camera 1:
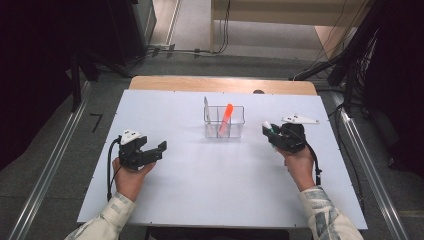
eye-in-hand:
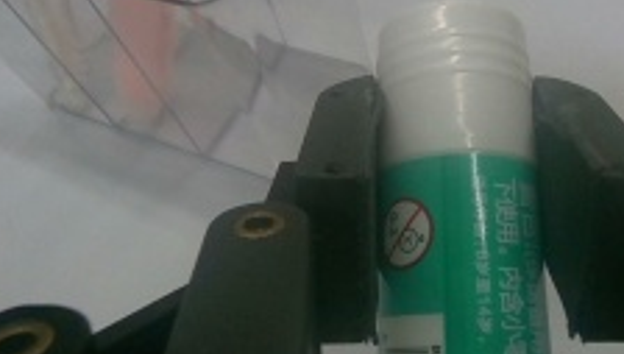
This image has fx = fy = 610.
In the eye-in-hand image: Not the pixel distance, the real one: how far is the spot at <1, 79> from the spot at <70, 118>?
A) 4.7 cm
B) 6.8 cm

A

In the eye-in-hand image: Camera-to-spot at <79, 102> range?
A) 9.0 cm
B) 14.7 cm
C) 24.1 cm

C

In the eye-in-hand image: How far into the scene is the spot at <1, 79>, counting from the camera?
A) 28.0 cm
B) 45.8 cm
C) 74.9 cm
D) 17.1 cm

A

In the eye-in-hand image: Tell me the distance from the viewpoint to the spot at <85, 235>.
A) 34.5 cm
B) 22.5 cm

B

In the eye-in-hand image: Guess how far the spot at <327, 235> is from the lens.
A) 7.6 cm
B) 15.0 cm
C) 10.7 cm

A

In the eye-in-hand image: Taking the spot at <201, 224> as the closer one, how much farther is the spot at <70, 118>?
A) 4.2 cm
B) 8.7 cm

A

